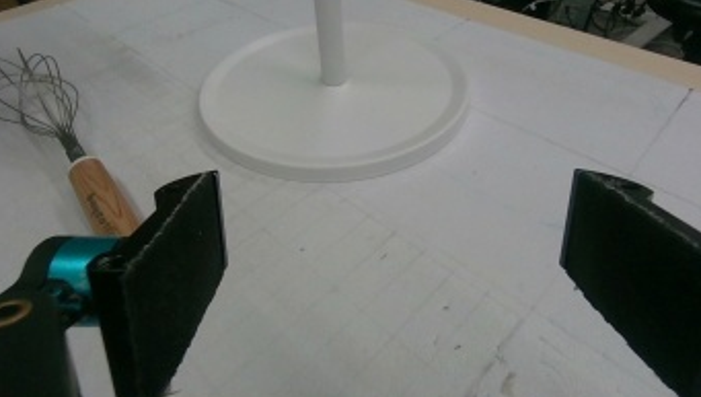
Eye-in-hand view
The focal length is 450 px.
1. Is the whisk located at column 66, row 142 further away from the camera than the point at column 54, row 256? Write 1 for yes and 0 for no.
1
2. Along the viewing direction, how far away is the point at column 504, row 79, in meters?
0.357 meters from the camera.
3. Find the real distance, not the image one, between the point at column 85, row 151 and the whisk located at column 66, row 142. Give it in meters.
I get 0.014 meters.
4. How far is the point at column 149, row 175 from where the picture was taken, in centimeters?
The depth is 29.1 centimeters.
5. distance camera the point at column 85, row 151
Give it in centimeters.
The camera is 31.3 centimeters from the point at column 85, row 151.
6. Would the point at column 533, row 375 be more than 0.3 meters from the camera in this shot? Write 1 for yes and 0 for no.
0
